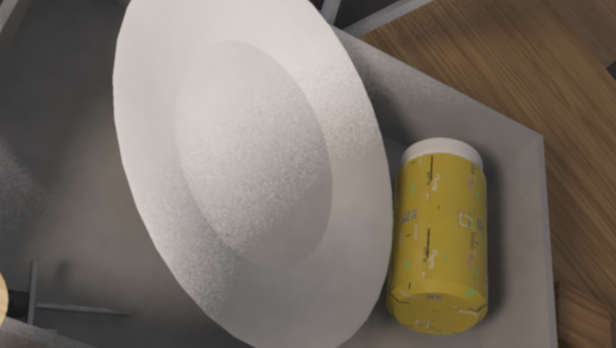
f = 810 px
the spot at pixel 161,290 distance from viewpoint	49.5 centimeters
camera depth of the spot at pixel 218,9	47.1 centimeters
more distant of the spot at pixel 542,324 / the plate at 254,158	the spot at pixel 542,324
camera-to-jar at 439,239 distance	54.5 centimeters
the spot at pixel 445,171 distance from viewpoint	58.2 centimeters
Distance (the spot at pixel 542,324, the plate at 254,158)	23.3 centimeters
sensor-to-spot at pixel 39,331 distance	37.2 centimeters
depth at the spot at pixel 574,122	82.8 centimeters
